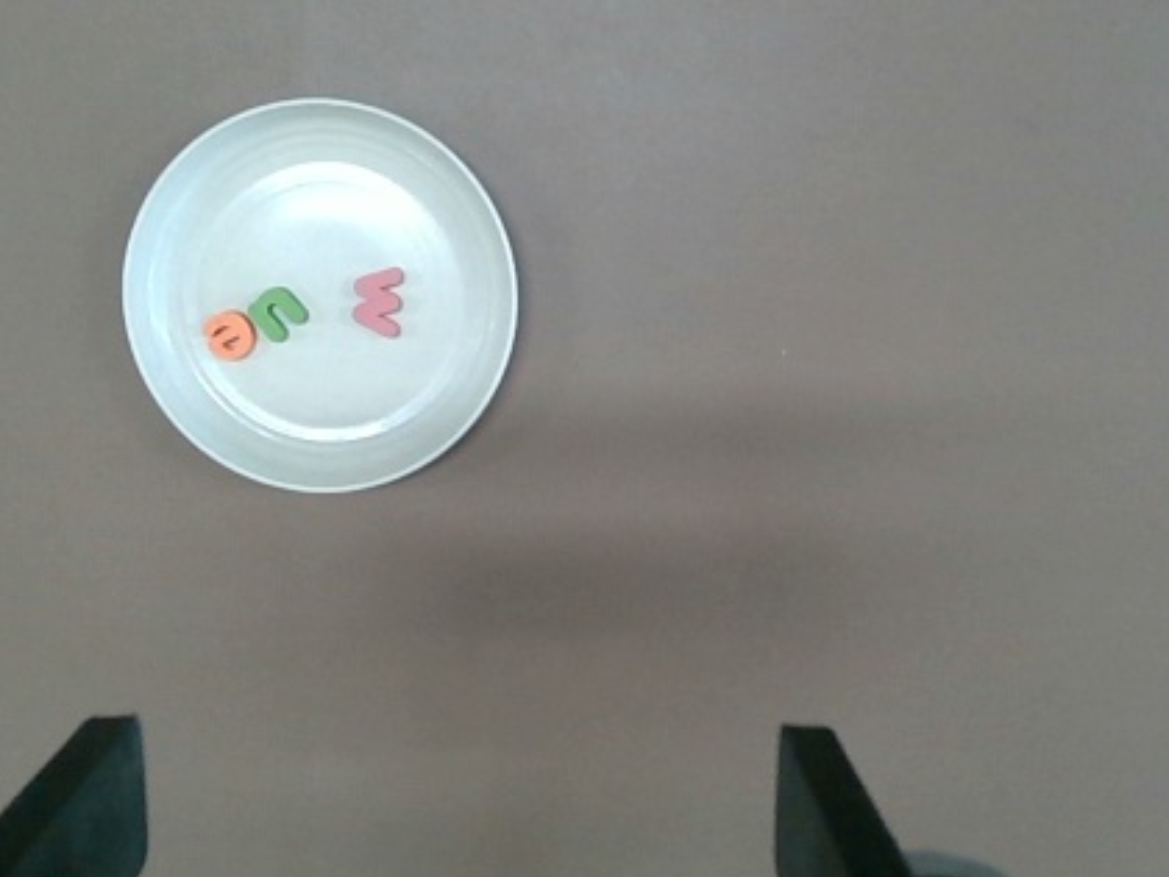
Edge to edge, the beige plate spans 20.0 cm.
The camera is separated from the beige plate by 57.1 cm.
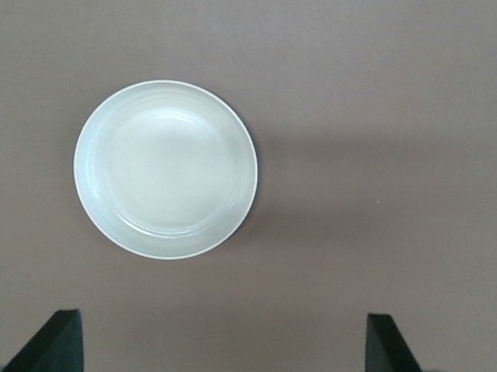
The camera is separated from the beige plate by 54.4 cm.
